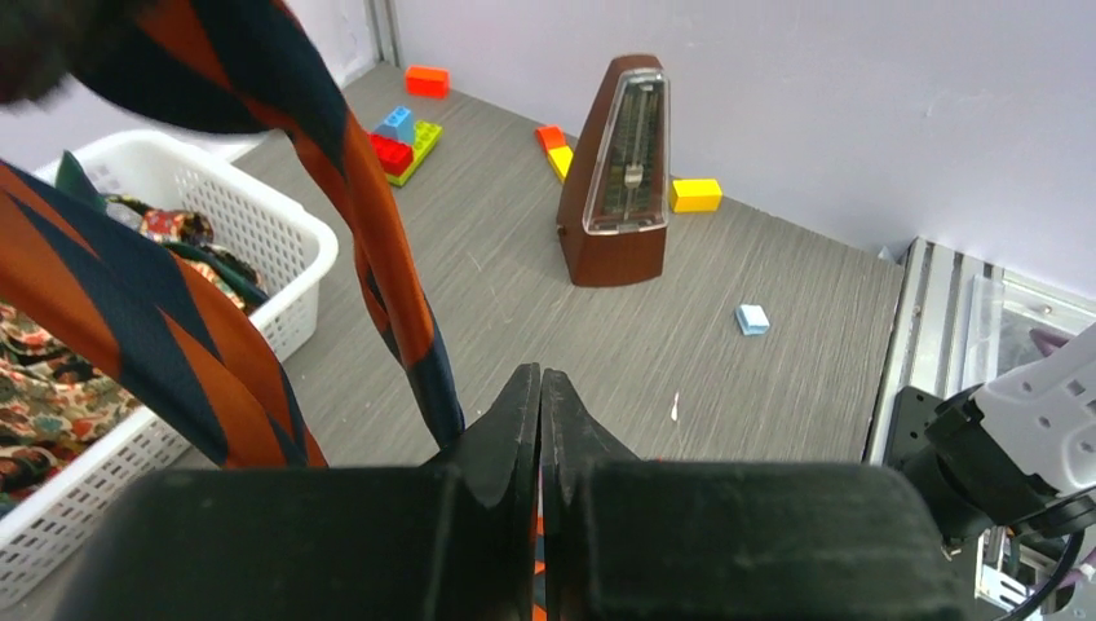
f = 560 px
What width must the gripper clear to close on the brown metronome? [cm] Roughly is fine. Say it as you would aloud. nine centimetres
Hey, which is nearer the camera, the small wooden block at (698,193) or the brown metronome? the brown metronome
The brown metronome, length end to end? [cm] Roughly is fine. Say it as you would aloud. twenty-one centimetres
